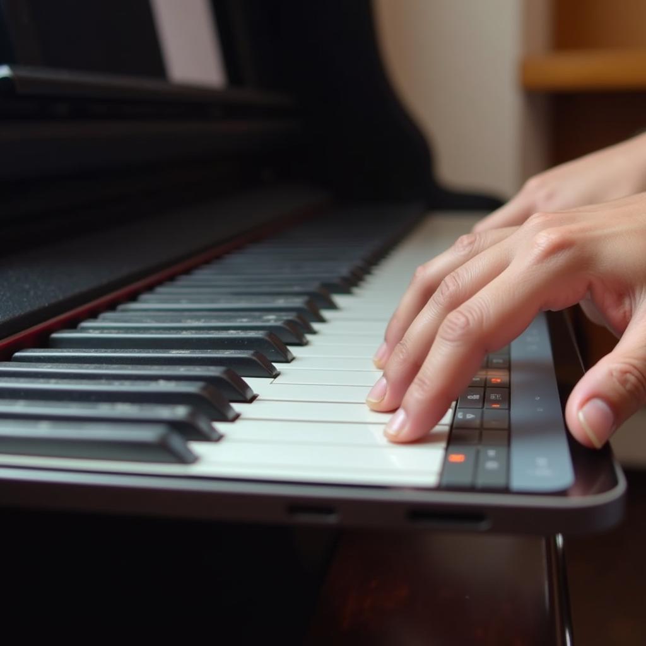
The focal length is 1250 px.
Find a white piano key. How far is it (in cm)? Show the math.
Pixel: (322, 455)
Edge pixels: (190, 447), (440, 458)
Size in pixels = √((440 - 190)² + (458 - 447)²) = 250 px
True size ≈ 6.8 cm
Distance from the camera = focal length · true size / size in pixels = 1250 · 6.8 / 250 = 34.0 cm
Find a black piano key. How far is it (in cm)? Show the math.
Pixel: (157, 357)
Edge pixels: (16, 353), (277, 369)
Size in pixels = √((277 - 16)² + (369 - 353)²) = 261 px
True size ≈ 8.6 cm
Distance from the camera = focal length · true size / size in pixels = 1250 · 8.6 / 261 = 41.2 cm
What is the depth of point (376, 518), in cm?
31.5
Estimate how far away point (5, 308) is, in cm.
42.8
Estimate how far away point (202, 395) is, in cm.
36.4
